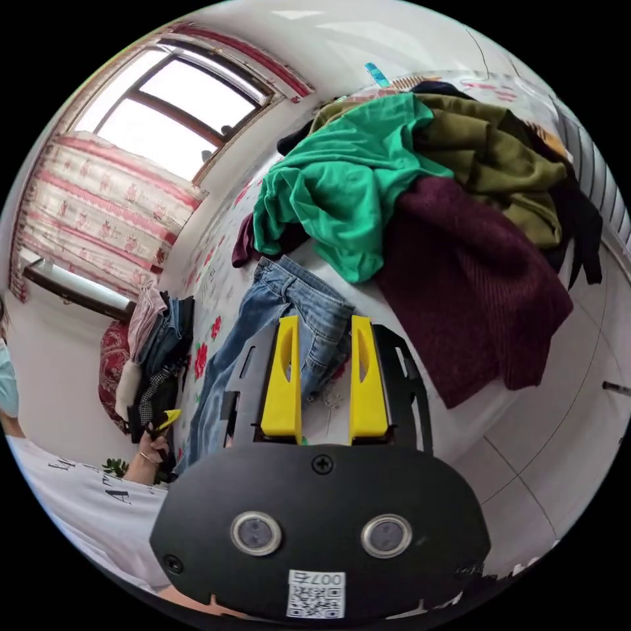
- Check whether the distance from the camera to the surface at <449, 292> is below 0.44 m.
- yes
- Identify whichever of the surface at <218, 378> and the surface at <352, 240> lies farther from the camera. Use a full sentence.
- Of the surface at <218, 378> and the surface at <352, 240>, the one with the larger depth is the surface at <218, 378>.
- Please verify whether the lens is less than 1.6 m from the surface at <216, 340>.
- yes
